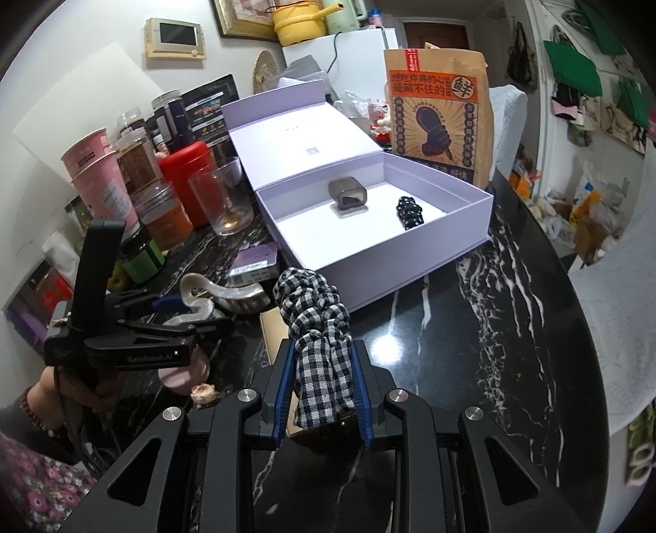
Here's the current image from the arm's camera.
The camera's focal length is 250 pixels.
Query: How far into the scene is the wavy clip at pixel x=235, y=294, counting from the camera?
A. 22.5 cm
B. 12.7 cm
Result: A. 22.5 cm
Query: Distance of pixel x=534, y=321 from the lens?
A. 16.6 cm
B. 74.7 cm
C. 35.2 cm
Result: A. 16.6 cm
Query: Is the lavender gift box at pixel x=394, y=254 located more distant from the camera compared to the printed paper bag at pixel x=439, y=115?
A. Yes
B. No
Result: B. No
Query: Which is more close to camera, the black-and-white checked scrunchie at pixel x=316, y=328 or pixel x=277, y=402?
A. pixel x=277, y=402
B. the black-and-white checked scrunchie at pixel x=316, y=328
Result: A. pixel x=277, y=402
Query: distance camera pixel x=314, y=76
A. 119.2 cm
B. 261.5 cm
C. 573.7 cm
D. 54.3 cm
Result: D. 54.3 cm
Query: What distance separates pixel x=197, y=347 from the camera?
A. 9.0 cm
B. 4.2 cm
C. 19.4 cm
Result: C. 19.4 cm
